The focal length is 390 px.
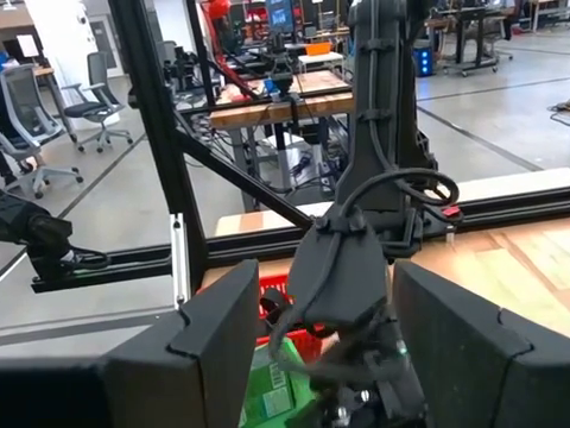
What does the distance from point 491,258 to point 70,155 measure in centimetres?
503.4

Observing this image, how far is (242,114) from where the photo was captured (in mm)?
1782

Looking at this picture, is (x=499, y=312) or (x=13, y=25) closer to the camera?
(x=499, y=312)

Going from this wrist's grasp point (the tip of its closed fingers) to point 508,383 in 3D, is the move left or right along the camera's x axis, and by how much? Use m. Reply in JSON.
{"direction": "right", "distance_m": 0.021}

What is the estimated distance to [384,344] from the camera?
272 mm

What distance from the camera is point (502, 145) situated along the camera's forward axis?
3.138 metres

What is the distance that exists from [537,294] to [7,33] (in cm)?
589.5

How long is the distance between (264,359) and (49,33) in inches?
216.88

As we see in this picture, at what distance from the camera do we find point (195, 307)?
7.6 centimetres

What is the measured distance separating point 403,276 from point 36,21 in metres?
5.726

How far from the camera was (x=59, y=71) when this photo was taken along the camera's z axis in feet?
15.553

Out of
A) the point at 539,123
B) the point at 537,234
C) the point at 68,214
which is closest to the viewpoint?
the point at 537,234

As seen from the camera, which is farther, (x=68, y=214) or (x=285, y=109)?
(x=68, y=214)

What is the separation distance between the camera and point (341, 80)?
2.032 m

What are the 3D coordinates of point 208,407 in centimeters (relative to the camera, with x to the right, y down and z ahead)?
(-1.2, 3.2, 6.4)

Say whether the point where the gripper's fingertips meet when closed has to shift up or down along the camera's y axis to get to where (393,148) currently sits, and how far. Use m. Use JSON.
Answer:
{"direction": "up", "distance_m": 0.074}

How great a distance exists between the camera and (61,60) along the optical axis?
470.8 cm

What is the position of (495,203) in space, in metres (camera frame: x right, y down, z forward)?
(0.374, -0.018, 0.671)

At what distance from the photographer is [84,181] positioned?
3.773 m

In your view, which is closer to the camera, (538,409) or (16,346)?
(538,409)

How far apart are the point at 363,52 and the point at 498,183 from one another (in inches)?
22.27

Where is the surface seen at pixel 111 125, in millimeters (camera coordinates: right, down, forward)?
(-2287, -1167, 5120)

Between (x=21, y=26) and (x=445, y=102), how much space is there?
512.3 centimetres

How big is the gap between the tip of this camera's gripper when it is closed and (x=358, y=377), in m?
0.189

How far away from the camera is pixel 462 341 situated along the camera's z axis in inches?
2.79

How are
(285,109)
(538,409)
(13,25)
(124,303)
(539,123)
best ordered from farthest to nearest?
(13,25) → (539,123) → (124,303) → (285,109) → (538,409)

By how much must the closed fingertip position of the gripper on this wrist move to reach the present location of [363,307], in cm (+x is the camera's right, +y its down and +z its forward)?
(3.6, 4.0, 13.1)
